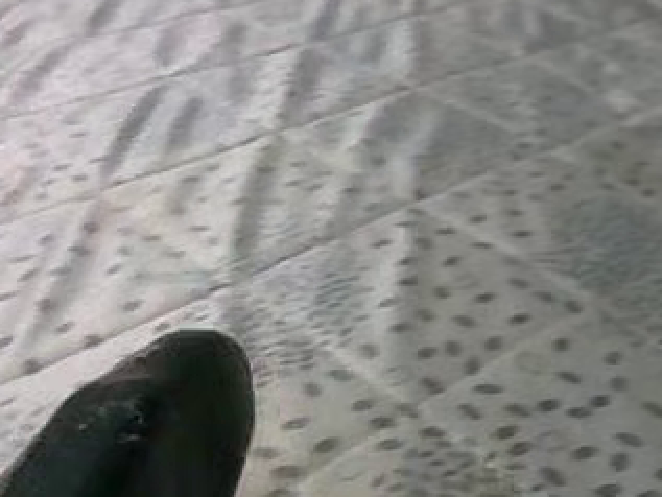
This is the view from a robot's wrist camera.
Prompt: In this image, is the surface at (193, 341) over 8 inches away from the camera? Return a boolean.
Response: false

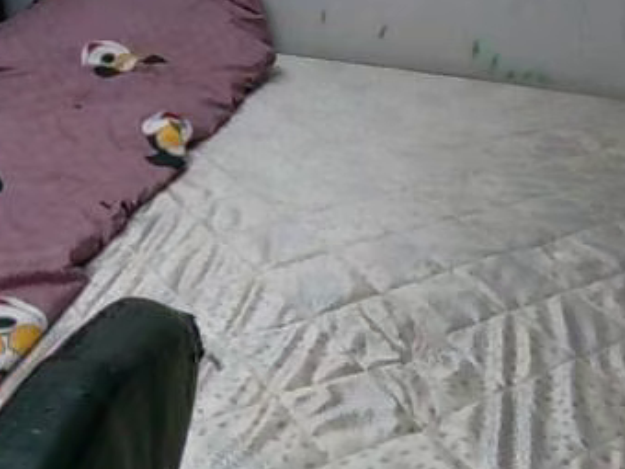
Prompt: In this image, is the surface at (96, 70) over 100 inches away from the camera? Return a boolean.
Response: false

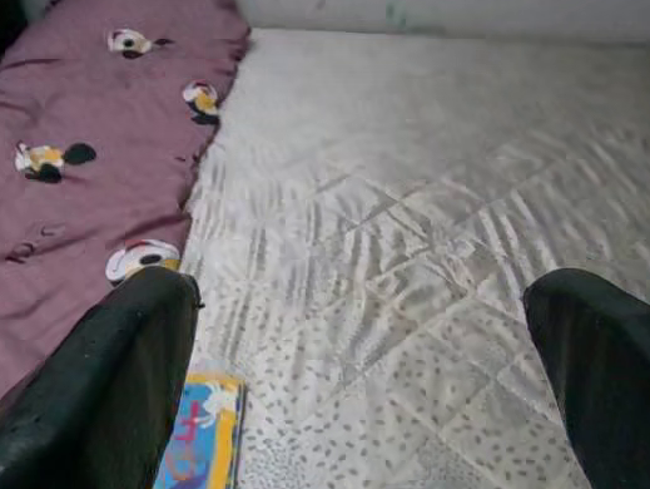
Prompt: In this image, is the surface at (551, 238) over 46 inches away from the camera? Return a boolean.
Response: false

